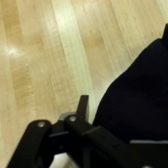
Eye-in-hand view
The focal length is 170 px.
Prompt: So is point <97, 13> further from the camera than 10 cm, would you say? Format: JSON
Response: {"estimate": true}

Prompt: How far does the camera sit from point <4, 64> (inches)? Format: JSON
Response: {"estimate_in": 10.0}

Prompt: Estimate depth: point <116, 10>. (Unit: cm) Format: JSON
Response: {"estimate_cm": 22.3}

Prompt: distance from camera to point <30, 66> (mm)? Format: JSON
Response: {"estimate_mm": 242}

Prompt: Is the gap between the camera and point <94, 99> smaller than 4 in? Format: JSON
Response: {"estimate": false}

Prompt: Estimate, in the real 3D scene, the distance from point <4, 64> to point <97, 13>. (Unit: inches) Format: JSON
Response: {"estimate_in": 5.8}

